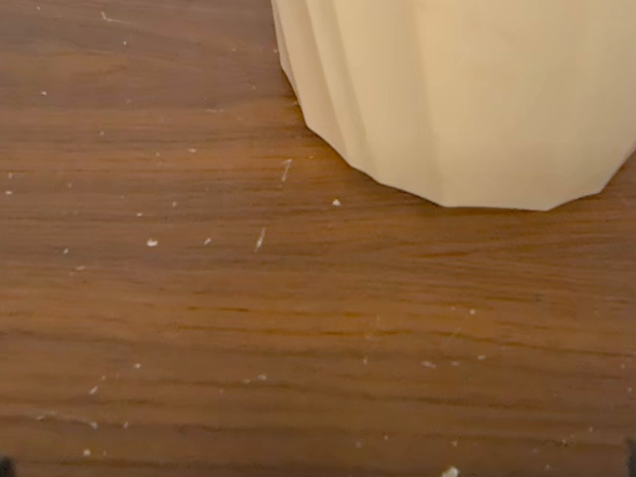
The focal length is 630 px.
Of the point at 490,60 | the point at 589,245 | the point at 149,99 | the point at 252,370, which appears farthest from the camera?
the point at 149,99

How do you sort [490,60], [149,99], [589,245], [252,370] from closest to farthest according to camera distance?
[490,60]
[252,370]
[589,245]
[149,99]

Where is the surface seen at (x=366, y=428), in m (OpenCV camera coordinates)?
(0.013, 0.047, 0.183)

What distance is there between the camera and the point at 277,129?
0.246 metres

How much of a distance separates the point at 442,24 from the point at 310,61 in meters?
0.056

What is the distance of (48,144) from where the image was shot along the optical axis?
0.761 ft

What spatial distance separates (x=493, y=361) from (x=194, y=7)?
0.199 m

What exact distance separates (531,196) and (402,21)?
0.275 ft

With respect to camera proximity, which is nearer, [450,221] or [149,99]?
[450,221]

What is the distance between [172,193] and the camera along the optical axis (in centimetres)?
22.4

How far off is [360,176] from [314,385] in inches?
3.04

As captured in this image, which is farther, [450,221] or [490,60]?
[450,221]

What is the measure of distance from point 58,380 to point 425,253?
120 mm

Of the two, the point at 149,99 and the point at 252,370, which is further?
the point at 149,99

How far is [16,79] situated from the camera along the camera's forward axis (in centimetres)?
25.0

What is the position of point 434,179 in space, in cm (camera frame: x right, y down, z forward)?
(3.9, -2.0, 21.0)

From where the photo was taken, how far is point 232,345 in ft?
0.634

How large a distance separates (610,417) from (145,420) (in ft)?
0.428

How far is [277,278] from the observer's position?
8.16 inches

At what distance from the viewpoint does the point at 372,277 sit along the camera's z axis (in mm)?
210

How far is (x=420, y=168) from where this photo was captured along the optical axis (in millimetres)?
209

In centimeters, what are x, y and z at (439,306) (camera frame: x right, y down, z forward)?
(3.8, 1.8, 20.7)

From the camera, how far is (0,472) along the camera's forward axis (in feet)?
0.312
